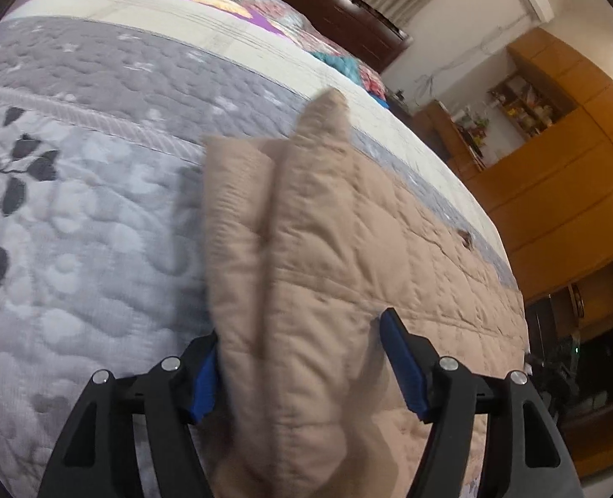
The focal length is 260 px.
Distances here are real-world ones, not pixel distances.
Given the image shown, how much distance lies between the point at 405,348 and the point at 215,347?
0.238ft

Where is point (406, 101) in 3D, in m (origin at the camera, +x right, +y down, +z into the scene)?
(1.120, -1.667, 2.452)

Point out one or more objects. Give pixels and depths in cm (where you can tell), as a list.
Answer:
- grey bedspread (77, 225)
- tan quilt (309, 242): 11.0 cm

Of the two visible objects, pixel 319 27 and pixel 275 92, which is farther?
pixel 319 27

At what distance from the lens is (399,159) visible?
0.344 m

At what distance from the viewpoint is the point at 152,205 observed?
0.120 metres

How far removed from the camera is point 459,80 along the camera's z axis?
7.000 ft

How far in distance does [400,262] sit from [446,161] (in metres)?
2.503

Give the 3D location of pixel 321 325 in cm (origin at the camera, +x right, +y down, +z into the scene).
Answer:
(0.6, 3.1, 10.1)

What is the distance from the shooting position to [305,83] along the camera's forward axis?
29.2 centimetres

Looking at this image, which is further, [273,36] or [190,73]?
[273,36]

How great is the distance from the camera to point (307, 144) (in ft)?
0.435

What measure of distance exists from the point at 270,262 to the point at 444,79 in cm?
320.7

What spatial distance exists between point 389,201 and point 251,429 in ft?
0.516

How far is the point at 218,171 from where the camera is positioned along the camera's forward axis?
118 mm

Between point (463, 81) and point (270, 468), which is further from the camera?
point (463, 81)

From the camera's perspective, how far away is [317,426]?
82mm

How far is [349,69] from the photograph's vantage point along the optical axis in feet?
3.355
